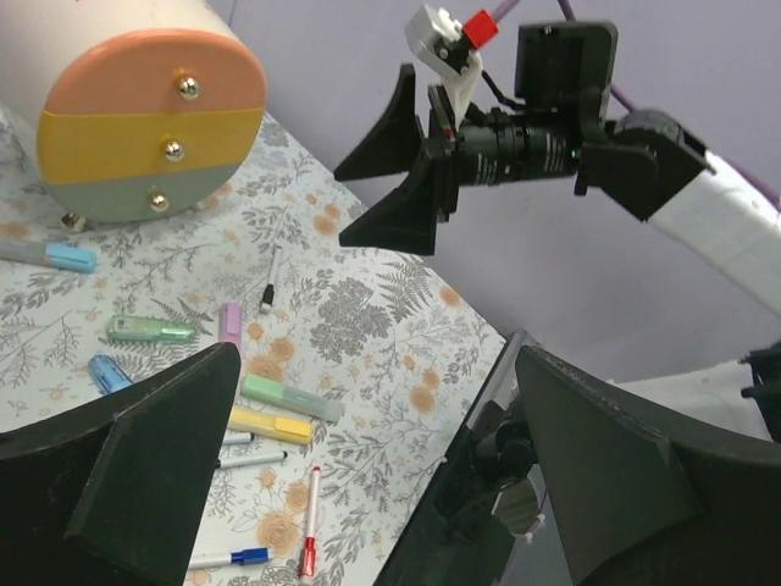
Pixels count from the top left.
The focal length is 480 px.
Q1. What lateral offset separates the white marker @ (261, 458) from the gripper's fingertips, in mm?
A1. left 122 millimetres

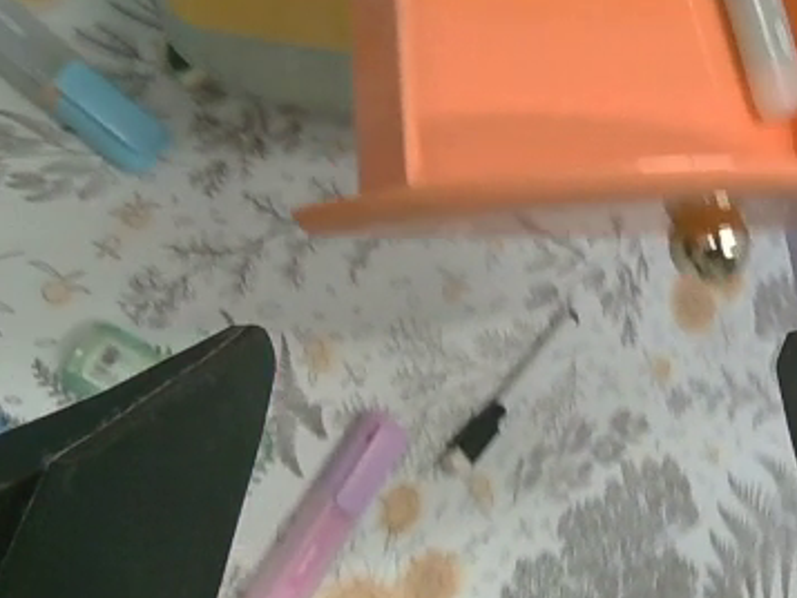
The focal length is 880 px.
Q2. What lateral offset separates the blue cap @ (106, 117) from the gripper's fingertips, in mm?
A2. left 162 millimetres

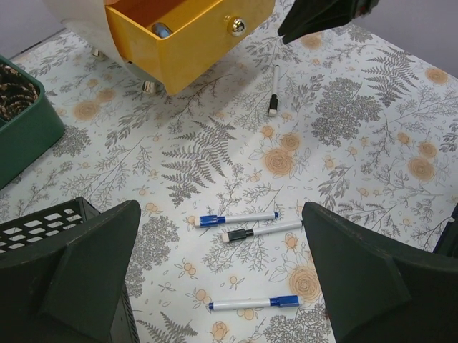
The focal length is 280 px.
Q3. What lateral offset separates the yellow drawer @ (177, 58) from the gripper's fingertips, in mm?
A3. left 51 millimetres

